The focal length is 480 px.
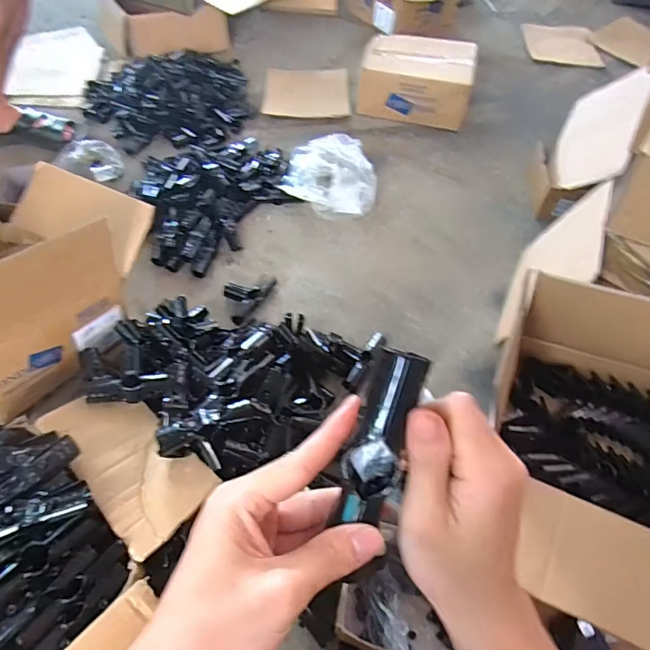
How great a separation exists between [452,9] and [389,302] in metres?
1.669

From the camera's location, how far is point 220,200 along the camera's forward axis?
1.179 metres

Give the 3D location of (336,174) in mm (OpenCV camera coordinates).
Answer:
(29, -381, 1218)

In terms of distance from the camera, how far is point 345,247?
1.148 meters

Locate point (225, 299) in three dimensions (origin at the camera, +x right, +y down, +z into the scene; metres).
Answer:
(-0.209, -0.053, 1.014)

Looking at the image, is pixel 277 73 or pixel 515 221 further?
pixel 277 73

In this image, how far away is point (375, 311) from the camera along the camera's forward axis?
1046 mm

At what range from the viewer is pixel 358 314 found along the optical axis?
3.391ft

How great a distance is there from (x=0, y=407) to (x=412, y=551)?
2.495 ft

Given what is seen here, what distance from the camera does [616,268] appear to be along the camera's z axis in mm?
856

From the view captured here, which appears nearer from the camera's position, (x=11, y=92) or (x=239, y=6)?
(x=11, y=92)

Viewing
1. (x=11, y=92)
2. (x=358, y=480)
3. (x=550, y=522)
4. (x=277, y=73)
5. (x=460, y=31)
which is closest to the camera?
(x=358, y=480)

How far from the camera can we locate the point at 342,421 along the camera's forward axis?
26.6cm

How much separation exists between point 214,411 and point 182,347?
0.638ft

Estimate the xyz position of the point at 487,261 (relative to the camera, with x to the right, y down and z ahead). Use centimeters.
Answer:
(38.1, -14.9, 112.8)

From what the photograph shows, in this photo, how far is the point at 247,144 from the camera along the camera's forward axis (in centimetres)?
133.2

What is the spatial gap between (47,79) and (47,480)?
139.1 cm

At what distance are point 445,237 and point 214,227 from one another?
56.1cm

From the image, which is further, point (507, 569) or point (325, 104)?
point (325, 104)

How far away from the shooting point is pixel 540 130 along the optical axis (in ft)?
4.846

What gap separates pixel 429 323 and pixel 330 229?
346mm

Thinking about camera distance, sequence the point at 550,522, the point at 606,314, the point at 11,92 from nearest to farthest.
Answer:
1. the point at 550,522
2. the point at 606,314
3. the point at 11,92

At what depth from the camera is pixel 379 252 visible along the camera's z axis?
3.779ft
